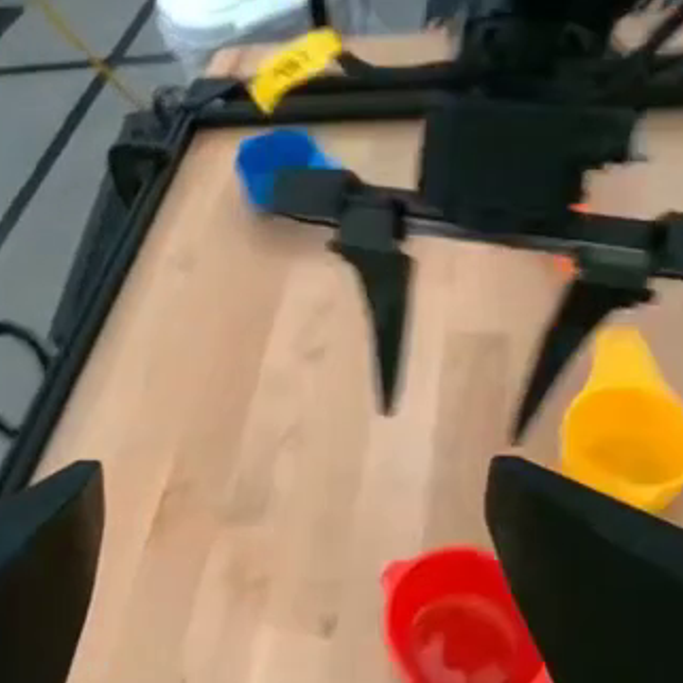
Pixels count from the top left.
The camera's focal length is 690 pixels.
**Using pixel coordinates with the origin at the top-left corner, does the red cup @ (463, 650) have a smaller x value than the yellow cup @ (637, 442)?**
yes

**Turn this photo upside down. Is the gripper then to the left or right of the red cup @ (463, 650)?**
right

